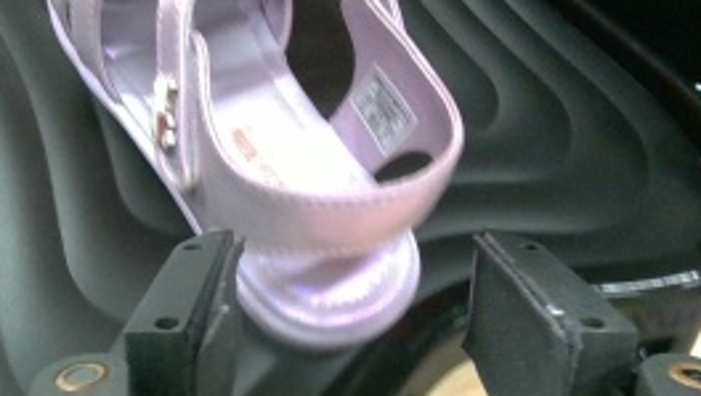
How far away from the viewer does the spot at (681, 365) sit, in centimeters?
Approximately 6.9 centimeters.
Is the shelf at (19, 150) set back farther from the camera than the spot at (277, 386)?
Yes.
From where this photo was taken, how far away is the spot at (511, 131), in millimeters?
Approximately 216 millimeters.
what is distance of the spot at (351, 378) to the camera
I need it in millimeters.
Approximately 139 millimeters.
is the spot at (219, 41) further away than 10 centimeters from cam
Yes.
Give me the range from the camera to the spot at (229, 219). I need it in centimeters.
Approximately 13.5 centimeters.
